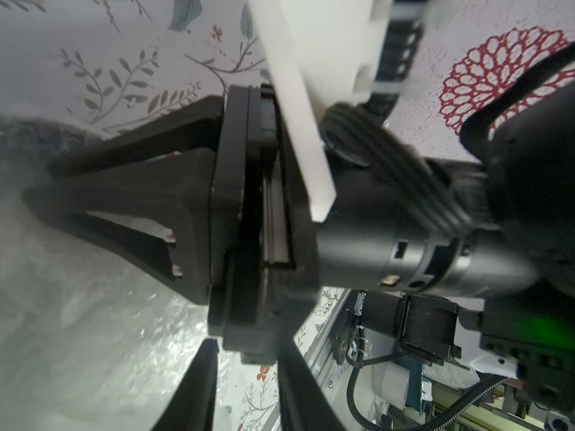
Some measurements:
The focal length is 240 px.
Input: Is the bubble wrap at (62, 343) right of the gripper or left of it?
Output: Going by the photo, left.
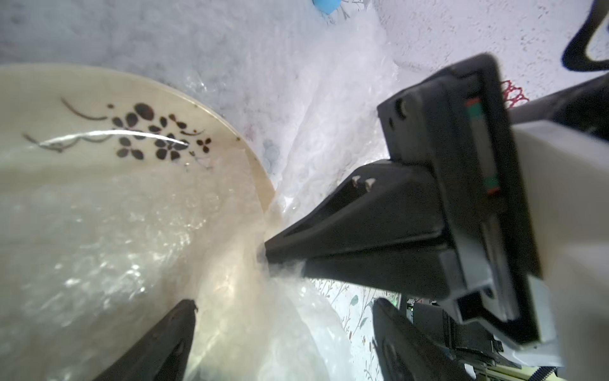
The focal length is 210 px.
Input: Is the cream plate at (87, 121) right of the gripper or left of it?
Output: Going by the photo, left.
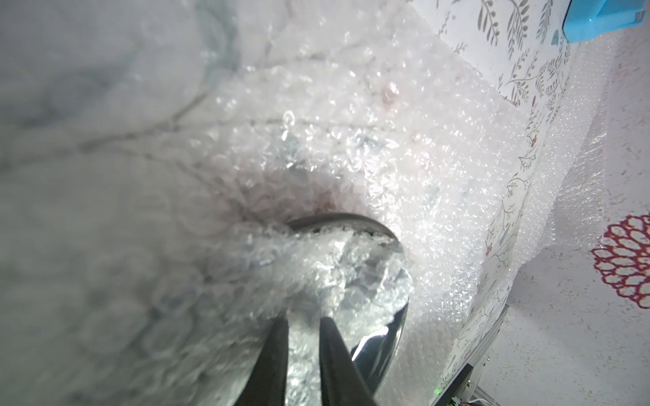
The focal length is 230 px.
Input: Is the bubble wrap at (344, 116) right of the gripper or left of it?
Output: Going by the photo, right.
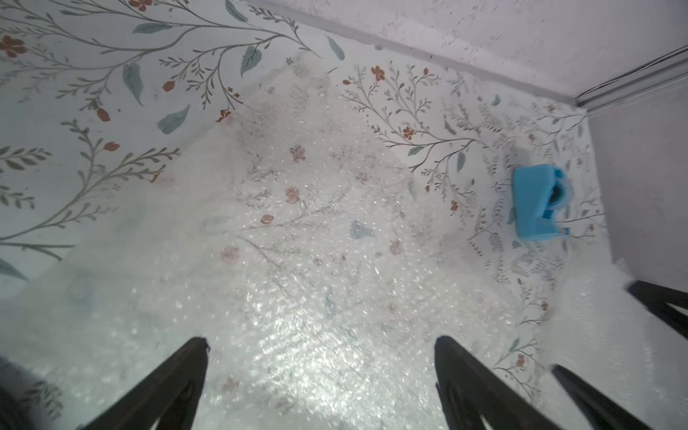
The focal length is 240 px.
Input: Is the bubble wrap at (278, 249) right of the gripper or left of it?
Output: Going by the photo, left.
